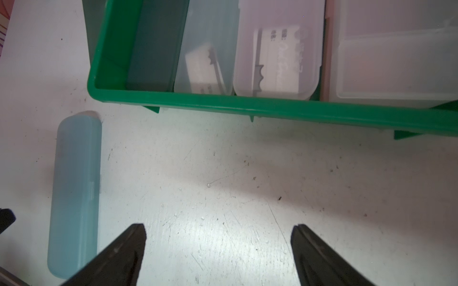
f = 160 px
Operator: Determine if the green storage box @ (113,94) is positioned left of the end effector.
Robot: Yes.
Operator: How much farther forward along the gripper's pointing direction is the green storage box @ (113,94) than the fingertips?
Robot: Roughly 11.1cm.
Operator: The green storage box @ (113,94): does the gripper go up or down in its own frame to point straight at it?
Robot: Up.
